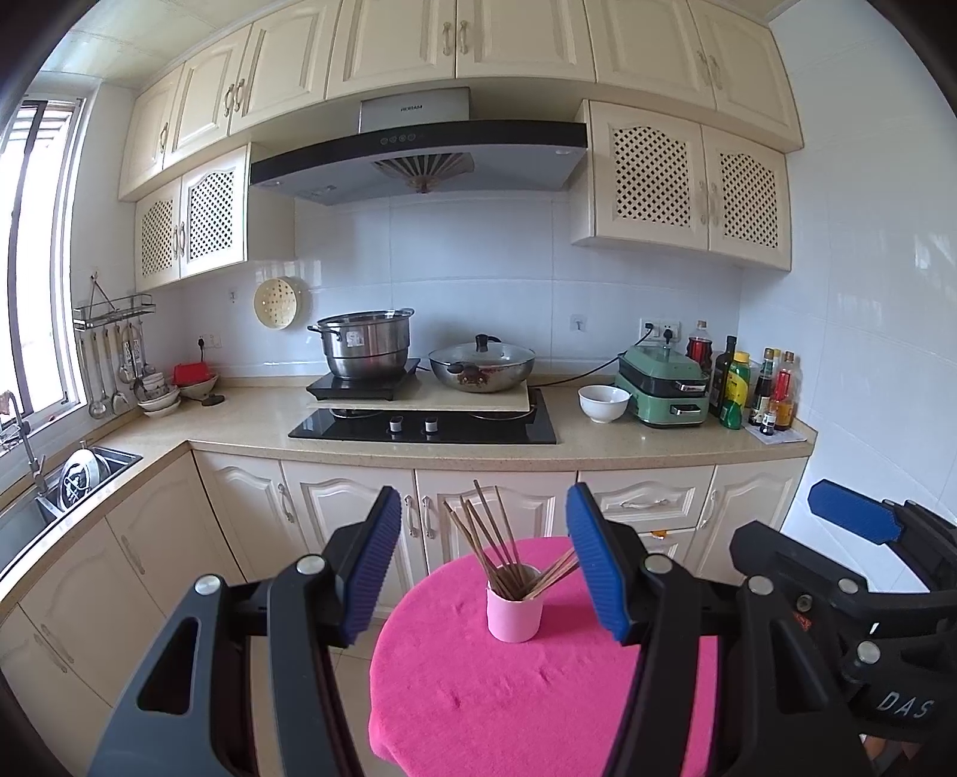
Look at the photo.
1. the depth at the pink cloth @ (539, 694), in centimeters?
Depth: 37.5 cm.
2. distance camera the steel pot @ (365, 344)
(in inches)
It's 39.1 in away.
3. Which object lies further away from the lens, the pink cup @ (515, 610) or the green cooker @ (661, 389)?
The green cooker is more distant.
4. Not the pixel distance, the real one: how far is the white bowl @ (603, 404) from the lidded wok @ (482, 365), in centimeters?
Looks like 34.9 cm.
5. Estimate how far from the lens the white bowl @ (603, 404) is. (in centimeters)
It's about 97.9 cm away.
